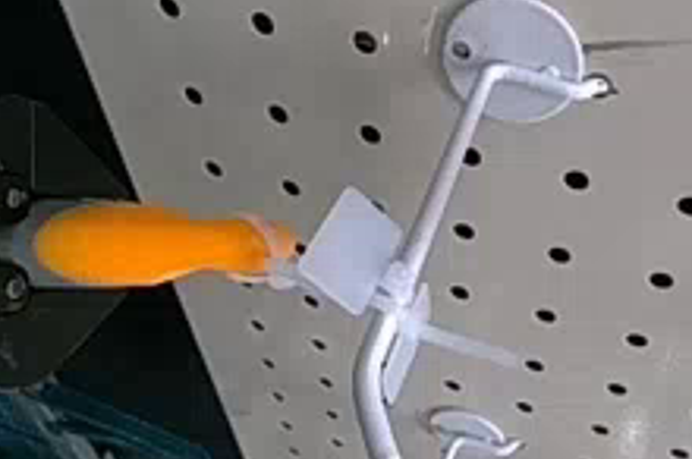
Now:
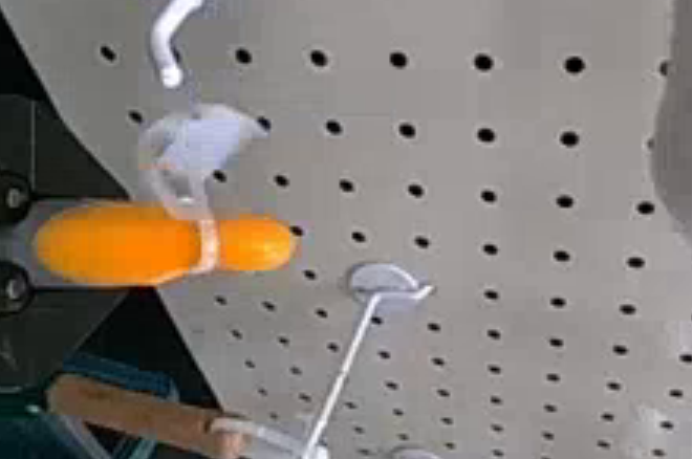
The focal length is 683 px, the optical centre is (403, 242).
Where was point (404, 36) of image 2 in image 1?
[575, 235]
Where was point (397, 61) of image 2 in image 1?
[558, 256]
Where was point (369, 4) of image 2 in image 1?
[545, 199]
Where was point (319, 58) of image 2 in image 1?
[465, 230]
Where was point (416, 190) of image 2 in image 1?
[535, 365]
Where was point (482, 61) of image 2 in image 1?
[660, 279]
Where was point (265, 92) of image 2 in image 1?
hidden
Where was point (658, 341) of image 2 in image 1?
out of view
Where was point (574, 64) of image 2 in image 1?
out of view
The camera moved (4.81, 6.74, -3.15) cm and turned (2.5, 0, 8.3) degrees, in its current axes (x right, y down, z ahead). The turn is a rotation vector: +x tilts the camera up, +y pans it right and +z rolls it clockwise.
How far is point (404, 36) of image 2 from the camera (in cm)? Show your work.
In image 1: (575, 235)
Lens distortion: small
With the camera's turn undone = (575, 235) rotated by (-2.5, 0, -8.3) degrees = (574, 240)
Disparity in y = 240 - 36 = 204 px
Pixels from centre = 240 - 242 = -2 px
Depth = (focal length * move down - pixels from centre * move ahead) / disparity = (683 * 6.74 - (-2) * (-3.15)) / 204 = (4603.42 - 6.3) / 204 = 4597.12 / 204 = 22.5 cm
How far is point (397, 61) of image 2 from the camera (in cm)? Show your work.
In image 1: (558, 256)
Lens distortion: small
With the camera's turn undone = (558, 256) rotated by (-2.5, 0, -8.3) degrees = (561, 263)
Disparity in y = 263 - 61 = 202 px
Pixels from centre = 263 - 242 = 21 px
Depth = (focal length * move down - pixels from centre * move ahead) / disparity = (683 * 6.74 - 21 * (-3.15)) / 202 = (4603.42 - (-66.15)) / 202 = 4669.57 / 202 = 23.1 cm
